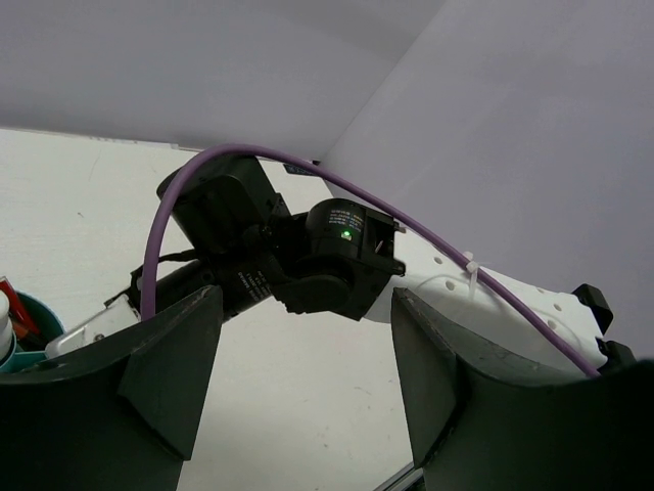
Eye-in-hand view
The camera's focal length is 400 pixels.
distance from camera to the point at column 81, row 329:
10.5 inches.
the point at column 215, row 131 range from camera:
33.6 inches.
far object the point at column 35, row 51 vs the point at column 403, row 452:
The point at column 403, row 452.
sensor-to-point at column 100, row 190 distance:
25.4 inches.
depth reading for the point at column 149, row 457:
3.5 inches.
